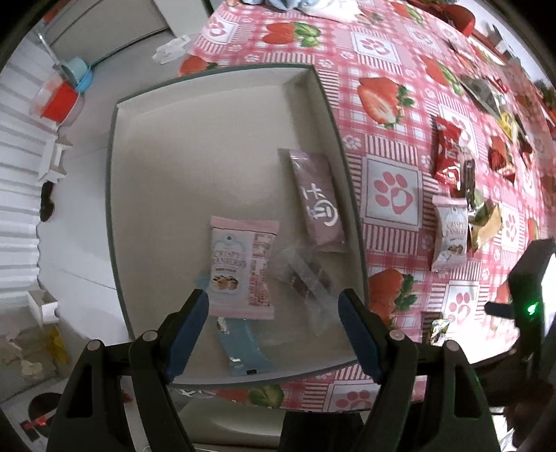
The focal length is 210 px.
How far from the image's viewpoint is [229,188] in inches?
7.20

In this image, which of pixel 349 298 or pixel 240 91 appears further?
pixel 240 91

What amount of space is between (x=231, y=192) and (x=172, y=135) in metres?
0.089

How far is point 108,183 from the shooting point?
0.148 m

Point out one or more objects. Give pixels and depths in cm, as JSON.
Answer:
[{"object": "box", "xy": [222, 146], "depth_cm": 18.4}, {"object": "pink cranberry pack", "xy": [241, 267], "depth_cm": 16.1}]

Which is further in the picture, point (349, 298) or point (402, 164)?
point (402, 164)

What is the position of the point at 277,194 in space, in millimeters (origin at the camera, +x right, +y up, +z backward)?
(3, 37, -184)

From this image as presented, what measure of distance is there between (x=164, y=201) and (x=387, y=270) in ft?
0.744

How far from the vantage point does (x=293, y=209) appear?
183 mm

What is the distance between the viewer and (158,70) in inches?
33.79

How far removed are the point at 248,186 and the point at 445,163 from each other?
0.733 feet

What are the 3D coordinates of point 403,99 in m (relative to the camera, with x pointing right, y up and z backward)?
(0.168, 0.178, -0.194)

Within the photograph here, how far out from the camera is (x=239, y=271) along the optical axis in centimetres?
16.1

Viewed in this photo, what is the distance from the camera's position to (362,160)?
197mm

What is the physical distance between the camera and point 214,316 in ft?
0.539

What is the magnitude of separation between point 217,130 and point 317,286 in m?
0.169

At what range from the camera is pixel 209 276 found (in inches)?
6.80
